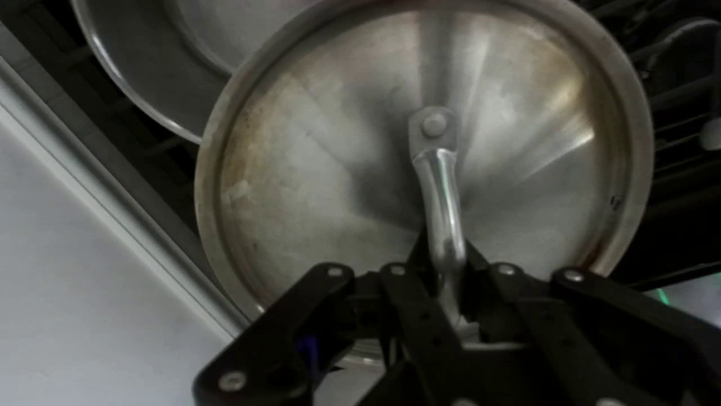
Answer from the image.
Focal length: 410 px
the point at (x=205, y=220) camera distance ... 0.166 m.
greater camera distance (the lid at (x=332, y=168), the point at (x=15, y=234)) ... The point at (x=15, y=234).
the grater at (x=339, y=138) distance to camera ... No grater visible.
